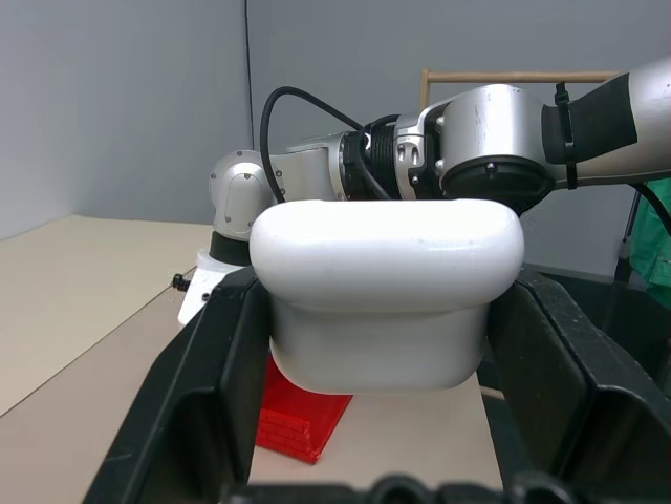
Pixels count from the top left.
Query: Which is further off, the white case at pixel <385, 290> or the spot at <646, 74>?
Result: Looks like the spot at <646, 74>.
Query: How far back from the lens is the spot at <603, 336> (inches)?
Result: Looks like 2.6 in.
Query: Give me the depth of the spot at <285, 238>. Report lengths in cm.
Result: Close to 7.4 cm.
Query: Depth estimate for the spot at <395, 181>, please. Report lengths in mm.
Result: Roughly 275 mm from the viewpoint.
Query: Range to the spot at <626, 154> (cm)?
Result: Roughly 23.4 cm.
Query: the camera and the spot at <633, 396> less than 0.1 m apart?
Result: yes
